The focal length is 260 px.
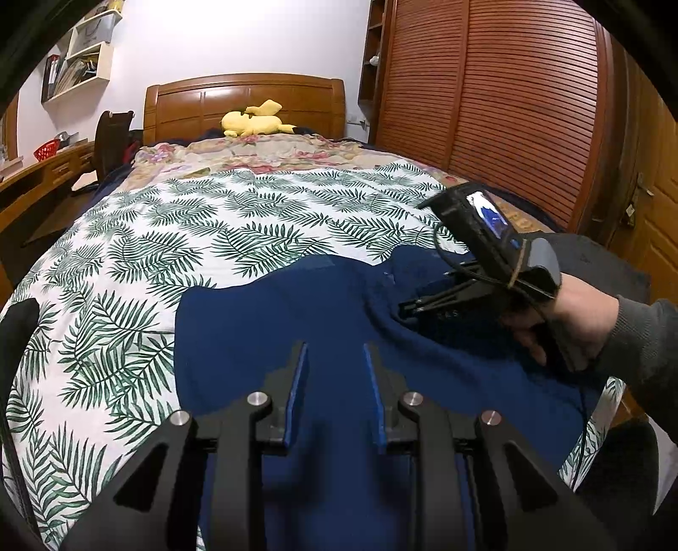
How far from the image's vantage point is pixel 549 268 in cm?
14.5

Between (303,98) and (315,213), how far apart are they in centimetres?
155.1

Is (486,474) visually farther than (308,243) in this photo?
No

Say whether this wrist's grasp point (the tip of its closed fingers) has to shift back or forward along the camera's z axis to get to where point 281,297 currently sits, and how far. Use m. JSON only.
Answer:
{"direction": "forward", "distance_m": 0.141}

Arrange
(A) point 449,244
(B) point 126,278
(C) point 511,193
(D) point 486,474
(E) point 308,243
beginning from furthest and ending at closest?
(C) point 511,193 → (A) point 449,244 → (E) point 308,243 → (B) point 126,278 → (D) point 486,474

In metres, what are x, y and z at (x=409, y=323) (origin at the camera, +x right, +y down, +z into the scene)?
(0.073, 0.041, 0.250)

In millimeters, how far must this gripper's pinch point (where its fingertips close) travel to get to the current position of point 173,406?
155

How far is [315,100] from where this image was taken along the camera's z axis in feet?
5.133

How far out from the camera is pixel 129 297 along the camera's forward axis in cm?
25.8

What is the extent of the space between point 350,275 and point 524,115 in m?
0.986

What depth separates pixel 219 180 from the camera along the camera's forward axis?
2.283 feet

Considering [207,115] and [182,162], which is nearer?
[182,162]

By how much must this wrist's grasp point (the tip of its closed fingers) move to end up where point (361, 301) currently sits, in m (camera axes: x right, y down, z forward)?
(0.026, -0.015, 0.145)

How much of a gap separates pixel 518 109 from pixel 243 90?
1632mm

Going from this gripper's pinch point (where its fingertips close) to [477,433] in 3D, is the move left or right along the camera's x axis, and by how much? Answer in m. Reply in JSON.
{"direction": "right", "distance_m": 0.043}

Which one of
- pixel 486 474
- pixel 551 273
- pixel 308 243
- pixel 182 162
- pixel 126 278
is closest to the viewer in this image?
pixel 486 474

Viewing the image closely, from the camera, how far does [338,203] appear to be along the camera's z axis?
59.9 cm

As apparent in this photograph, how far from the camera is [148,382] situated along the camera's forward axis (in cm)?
18.0

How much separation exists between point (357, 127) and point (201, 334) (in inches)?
85.63

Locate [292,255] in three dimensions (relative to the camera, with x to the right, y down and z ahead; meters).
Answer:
(-0.068, -0.040, 0.390)

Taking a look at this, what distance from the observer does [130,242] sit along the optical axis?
1.211 feet

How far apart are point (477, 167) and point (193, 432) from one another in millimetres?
1214

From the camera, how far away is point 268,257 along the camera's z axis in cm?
37.7

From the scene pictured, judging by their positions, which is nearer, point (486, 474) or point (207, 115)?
point (486, 474)

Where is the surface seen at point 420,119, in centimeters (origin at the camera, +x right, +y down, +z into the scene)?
(45.8, -88.9, 116.7)

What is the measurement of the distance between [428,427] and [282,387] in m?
0.051

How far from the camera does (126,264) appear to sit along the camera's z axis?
30.6 cm
